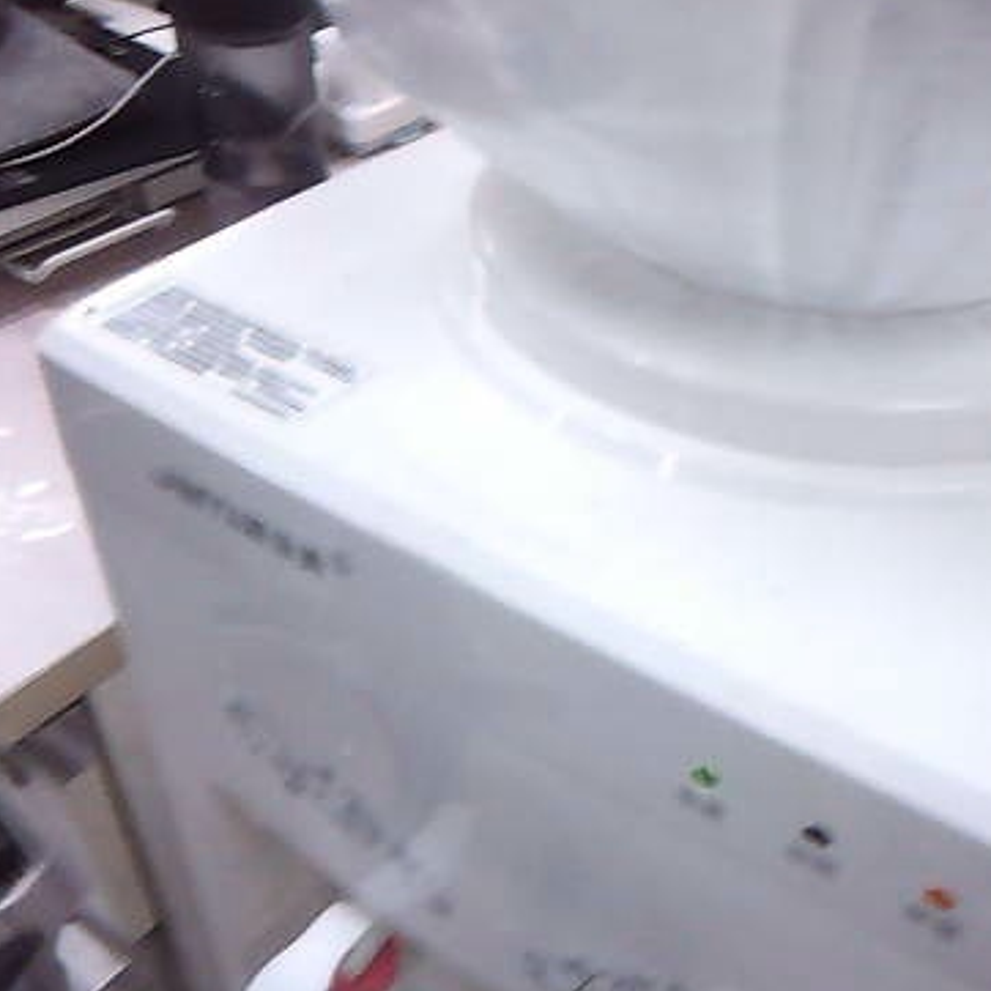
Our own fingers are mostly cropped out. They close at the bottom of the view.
Q: Tell me which way, left or right, the TCP should go for the red-collared outlet seen at (x=373, y=973).
A. right
B. left
A: B.
Q: how far in front of the tool tip is the red-collared outlet seen at (x=373, y=973), along the approach
A. 271 mm
B. 182 mm
A: B.
